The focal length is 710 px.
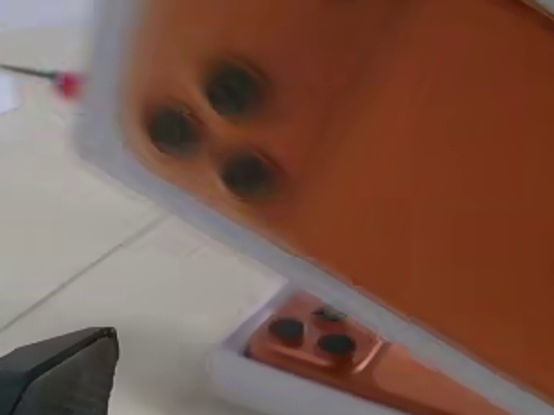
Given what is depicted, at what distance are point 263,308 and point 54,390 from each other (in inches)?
7.44

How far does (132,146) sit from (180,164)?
0.011m

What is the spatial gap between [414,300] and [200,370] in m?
0.146

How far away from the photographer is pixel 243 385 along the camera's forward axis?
24.3cm

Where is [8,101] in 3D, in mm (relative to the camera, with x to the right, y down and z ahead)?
(-199, -78, 542)

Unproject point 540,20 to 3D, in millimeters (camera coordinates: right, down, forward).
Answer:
(41, -29, 111)

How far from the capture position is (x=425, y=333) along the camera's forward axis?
0.456ft

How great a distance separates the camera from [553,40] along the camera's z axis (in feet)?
0.366

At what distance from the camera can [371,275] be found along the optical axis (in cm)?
13.9

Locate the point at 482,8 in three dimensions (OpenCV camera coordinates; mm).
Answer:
(32, -31, 113)

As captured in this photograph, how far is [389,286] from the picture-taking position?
0.452ft

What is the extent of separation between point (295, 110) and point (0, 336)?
0.196 m

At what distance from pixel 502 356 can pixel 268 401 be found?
122 mm

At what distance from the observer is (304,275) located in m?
0.145

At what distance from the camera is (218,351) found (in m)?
0.244

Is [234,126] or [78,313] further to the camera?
[78,313]

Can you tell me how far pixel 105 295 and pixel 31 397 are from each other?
0.243 m

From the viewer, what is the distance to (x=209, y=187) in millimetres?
146

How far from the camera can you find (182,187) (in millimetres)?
148
